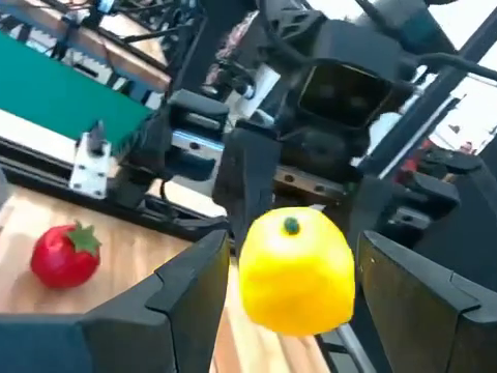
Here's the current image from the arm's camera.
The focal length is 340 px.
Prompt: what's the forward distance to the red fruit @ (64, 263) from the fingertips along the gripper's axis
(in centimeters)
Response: Still 20.3 cm.

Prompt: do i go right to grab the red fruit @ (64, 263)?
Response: no

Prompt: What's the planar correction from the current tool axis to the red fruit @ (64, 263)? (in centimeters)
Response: It's 22.1 cm to the left and 13.6 cm down in the gripper's frame.

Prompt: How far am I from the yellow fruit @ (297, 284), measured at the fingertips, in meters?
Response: I estimate 0.020 m.

